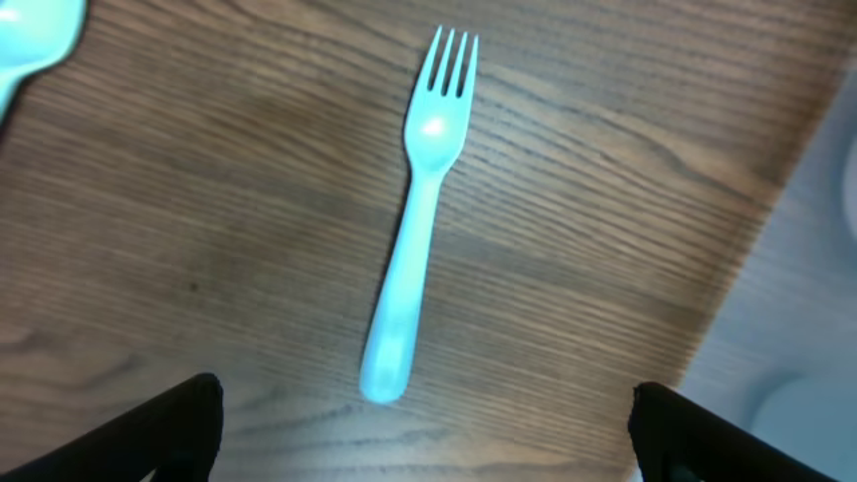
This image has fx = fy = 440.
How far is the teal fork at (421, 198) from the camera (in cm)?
18.8
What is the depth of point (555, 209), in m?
0.20
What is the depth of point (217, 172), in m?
0.18
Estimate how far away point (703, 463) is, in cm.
7.1
